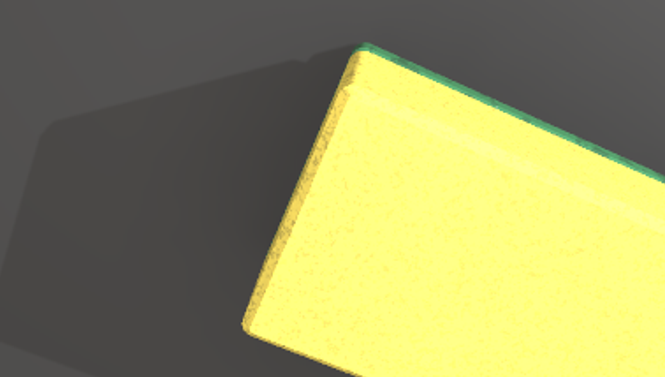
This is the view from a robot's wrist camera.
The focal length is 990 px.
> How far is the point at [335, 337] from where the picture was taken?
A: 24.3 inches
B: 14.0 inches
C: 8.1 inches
C
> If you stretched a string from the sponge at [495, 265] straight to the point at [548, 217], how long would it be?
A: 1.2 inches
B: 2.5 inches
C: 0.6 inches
C
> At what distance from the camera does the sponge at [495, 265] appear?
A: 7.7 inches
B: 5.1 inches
A
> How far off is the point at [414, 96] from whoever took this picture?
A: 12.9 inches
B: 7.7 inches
B
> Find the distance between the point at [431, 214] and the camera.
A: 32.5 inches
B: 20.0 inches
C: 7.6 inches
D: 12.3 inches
C
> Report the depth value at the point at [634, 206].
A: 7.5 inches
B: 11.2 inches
A
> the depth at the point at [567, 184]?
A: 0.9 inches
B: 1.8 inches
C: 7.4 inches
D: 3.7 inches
C
